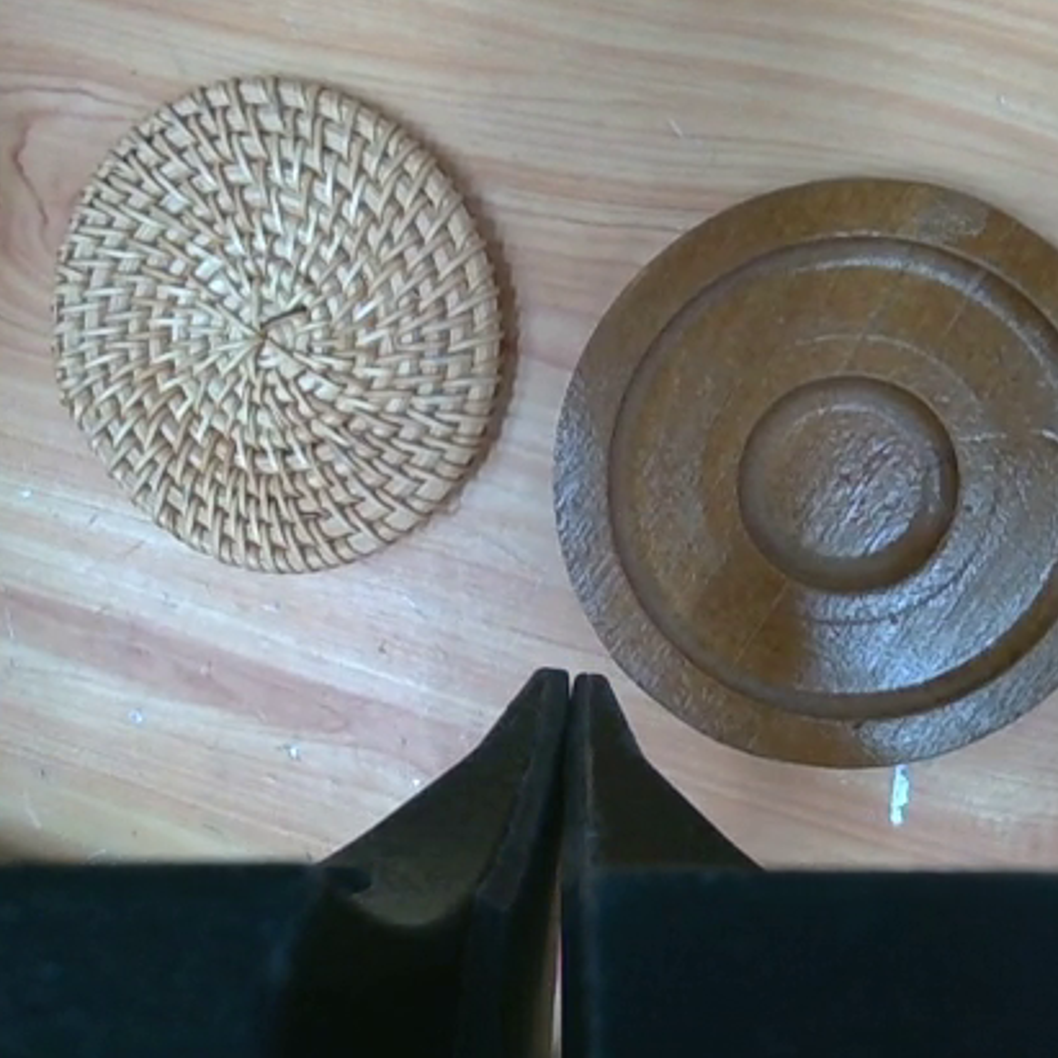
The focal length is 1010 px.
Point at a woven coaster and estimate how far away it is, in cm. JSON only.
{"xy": [279, 305], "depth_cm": 20.2}
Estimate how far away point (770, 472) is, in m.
0.19
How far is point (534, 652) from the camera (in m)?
0.21
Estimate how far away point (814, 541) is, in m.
0.19
